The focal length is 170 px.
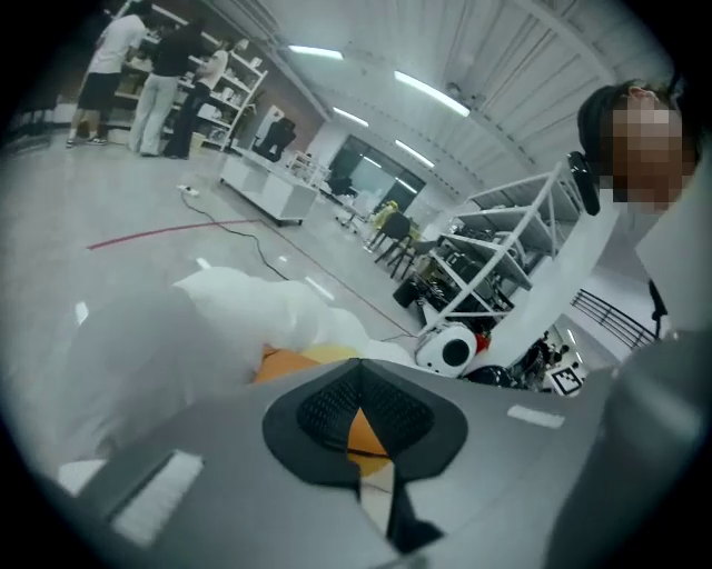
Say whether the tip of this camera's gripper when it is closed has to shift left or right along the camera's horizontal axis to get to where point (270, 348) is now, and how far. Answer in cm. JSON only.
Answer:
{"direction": "left", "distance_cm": 18.9}

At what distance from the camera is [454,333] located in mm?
966

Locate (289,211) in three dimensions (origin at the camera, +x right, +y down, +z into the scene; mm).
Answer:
(-645, -641, 1438)

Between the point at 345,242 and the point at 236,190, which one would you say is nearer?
the point at 236,190

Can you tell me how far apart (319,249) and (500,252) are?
1.56 meters

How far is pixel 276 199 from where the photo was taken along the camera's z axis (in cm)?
130.2

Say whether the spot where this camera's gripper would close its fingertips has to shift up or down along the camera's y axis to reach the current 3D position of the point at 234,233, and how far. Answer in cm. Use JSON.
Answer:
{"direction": "up", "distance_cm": 36.4}

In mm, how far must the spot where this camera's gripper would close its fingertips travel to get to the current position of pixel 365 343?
530

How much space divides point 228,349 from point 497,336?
65.29 inches

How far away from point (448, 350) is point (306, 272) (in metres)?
1.08

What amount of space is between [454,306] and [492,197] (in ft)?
6.40

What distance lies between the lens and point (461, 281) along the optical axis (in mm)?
1353

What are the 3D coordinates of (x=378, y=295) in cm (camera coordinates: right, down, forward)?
(19.3, 14.5, 160.3)

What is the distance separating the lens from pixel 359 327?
0.64 meters

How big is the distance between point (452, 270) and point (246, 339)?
1.85 m

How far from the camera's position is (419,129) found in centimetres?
308.8

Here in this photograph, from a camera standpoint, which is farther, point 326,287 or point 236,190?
point 236,190

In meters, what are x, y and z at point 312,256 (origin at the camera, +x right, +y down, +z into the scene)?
(-0.399, -0.205, 1.390)

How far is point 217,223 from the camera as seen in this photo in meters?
0.91

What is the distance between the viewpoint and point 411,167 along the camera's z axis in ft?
14.65

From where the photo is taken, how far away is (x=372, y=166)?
15.236 feet

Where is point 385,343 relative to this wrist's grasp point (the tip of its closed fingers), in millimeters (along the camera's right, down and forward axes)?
(101, 210, 548)

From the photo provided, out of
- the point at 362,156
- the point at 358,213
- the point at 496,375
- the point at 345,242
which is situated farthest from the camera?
the point at 362,156

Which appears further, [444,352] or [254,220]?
[254,220]

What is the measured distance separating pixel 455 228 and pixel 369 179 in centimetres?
356.9

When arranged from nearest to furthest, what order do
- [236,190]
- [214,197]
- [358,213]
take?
[214,197] < [236,190] < [358,213]

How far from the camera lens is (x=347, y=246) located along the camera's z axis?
2270mm
